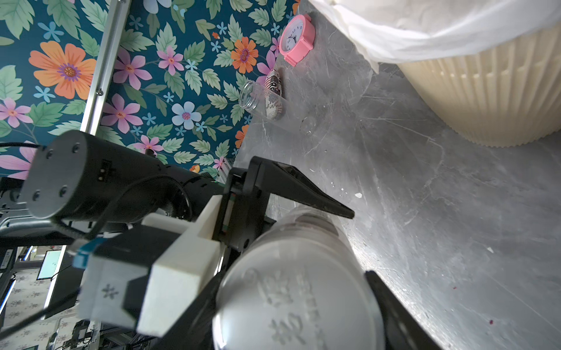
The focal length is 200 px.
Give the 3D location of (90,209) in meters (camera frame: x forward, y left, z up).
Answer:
(0.134, 0.137, -0.025)

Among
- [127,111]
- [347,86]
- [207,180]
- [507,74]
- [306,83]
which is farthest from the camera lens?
[127,111]

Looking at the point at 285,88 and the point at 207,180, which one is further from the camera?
the point at 285,88

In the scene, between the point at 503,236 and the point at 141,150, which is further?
the point at 141,150

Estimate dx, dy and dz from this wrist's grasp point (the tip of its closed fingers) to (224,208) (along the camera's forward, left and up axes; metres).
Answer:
(0.068, 0.054, 0.021)

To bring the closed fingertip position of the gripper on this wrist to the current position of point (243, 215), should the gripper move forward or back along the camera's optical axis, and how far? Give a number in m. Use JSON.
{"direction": "forward", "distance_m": 0.060}

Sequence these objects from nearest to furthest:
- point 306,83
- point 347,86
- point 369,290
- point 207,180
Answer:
point 369,290 → point 207,180 → point 347,86 → point 306,83

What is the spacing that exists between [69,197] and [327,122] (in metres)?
0.412

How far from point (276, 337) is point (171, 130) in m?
0.715

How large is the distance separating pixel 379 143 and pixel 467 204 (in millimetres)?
148

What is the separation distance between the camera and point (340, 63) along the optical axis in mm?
454

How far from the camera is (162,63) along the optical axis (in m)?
0.559

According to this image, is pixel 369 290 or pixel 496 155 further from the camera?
pixel 496 155

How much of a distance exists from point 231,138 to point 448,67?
71.9cm

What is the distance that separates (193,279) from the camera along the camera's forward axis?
3.53 inches

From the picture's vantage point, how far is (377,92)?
37.3 cm

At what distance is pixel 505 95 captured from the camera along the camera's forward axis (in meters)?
0.127

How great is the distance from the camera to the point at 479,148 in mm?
256

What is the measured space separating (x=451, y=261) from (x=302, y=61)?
1.738ft

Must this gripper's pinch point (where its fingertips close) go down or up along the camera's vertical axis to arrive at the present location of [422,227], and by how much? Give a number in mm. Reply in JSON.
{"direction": "down", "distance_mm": 27}

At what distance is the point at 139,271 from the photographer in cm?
8.6

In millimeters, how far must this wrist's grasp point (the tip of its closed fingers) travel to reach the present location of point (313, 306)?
27

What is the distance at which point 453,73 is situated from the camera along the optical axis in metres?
0.123

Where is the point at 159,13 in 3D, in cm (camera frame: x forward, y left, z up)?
(51.2, 34.3, 38.4)

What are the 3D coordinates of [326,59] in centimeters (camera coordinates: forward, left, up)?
(48.8, -9.2, 25.7)

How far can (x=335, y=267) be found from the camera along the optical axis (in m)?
0.074

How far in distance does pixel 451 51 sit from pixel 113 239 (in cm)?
17.3
